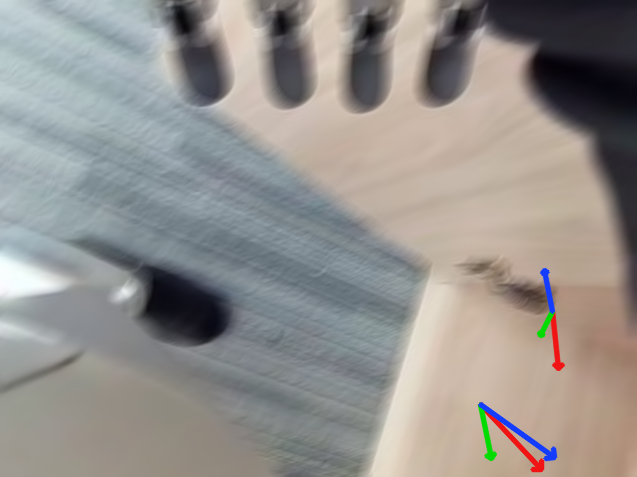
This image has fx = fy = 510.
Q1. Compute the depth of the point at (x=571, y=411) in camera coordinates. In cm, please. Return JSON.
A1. {"estimate_cm": 68.4}

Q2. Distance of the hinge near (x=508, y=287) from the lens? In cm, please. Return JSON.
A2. {"estimate_cm": 54.3}

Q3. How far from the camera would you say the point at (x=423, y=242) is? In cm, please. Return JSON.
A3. {"estimate_cm": 57.9}

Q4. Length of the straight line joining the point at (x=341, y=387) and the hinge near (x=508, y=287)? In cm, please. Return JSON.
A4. {"estimate_cm": 24.5}

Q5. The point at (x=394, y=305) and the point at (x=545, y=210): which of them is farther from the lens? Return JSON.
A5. {"estimate": "point at (x=394, y=305)"}

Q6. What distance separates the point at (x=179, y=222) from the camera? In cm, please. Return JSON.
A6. {"estimate_cm": 60.2}

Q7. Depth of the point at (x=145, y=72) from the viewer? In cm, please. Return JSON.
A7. {"estimate_cm": 59.6}

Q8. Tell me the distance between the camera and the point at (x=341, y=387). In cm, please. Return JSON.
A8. {"estimate_cm": 65.9}

